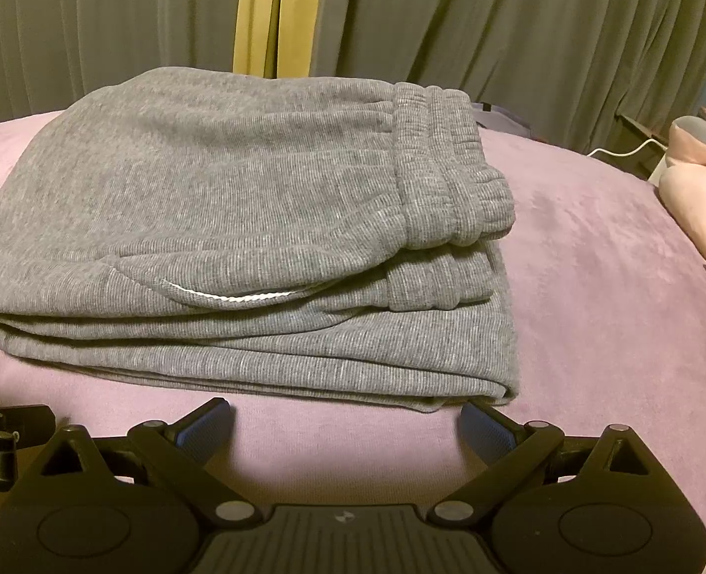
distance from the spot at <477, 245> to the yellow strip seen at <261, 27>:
1023 millimetres
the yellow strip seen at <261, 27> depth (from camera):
815 millimetres
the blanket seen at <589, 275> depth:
235 millimetres
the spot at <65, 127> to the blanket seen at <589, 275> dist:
380 millimetres
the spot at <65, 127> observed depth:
166 millimetres
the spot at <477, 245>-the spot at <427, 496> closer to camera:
The spot at <427, 496>
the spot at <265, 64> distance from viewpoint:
901 millimetres
